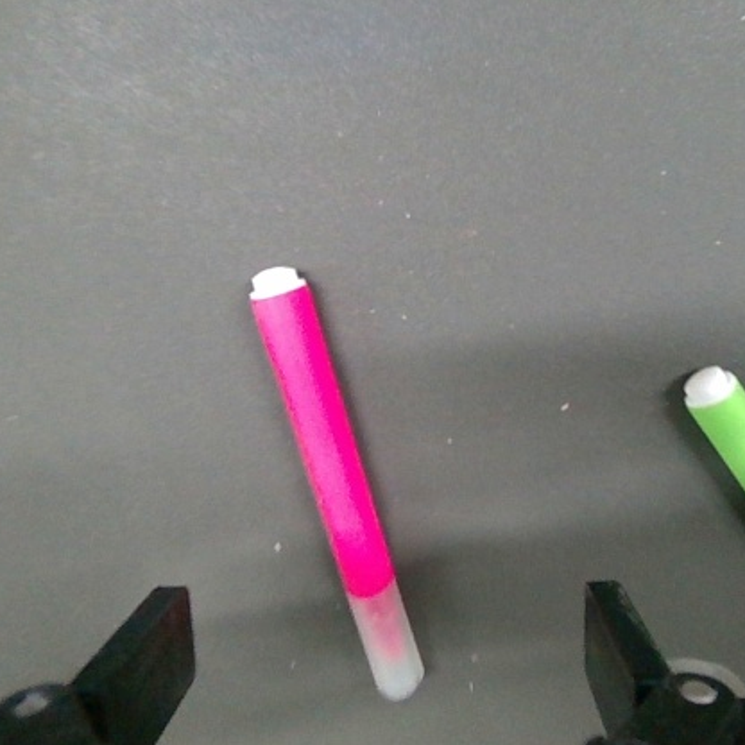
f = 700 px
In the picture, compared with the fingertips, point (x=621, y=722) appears lower.
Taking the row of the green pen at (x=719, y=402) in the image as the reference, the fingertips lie below it.
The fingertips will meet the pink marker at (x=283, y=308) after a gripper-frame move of 3 cm left, 8 cm up and 2 cm forward.
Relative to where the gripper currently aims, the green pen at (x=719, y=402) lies 9 cm right and 5 cm up.
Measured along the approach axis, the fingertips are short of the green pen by 3 cm.
